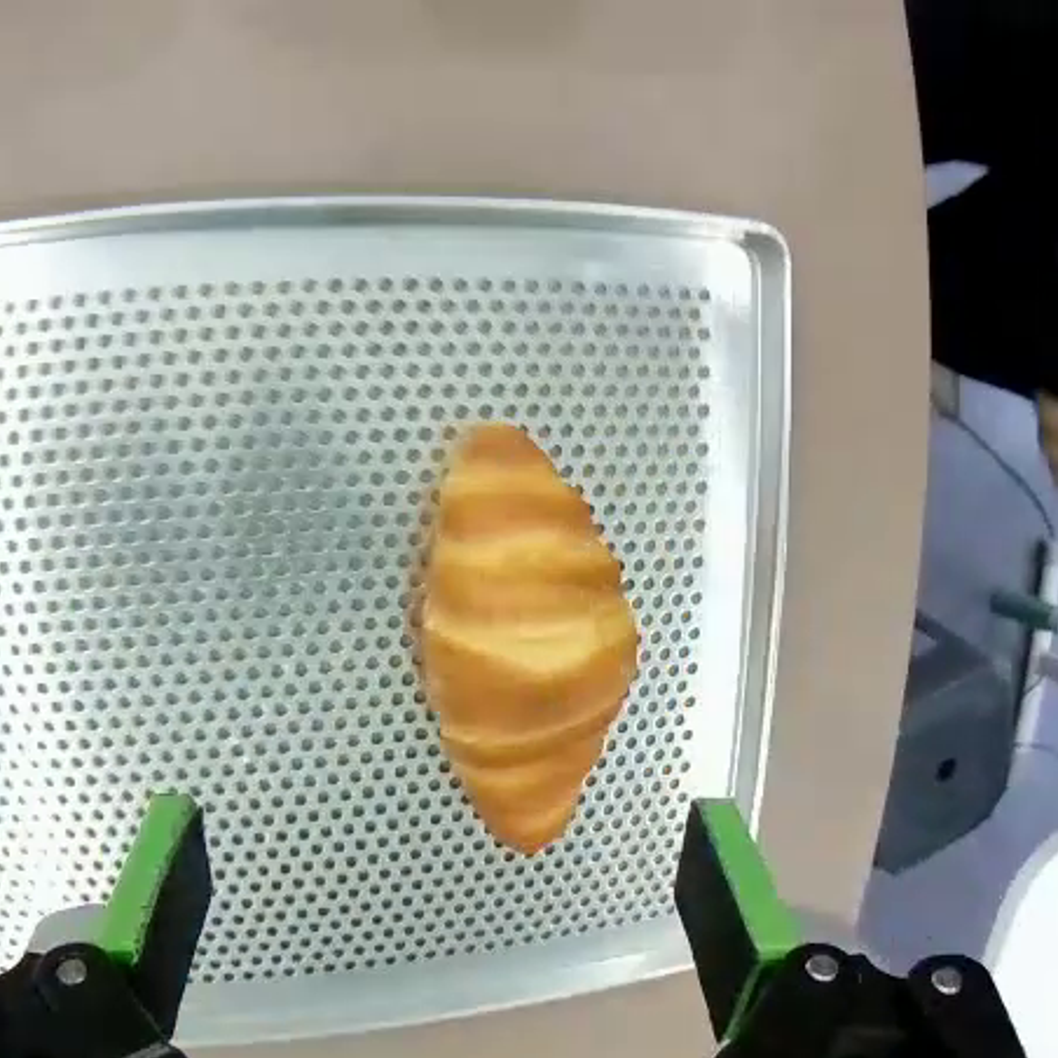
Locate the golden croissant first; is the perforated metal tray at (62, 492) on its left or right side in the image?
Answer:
Left.
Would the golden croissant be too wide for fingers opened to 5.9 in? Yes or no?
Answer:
No.
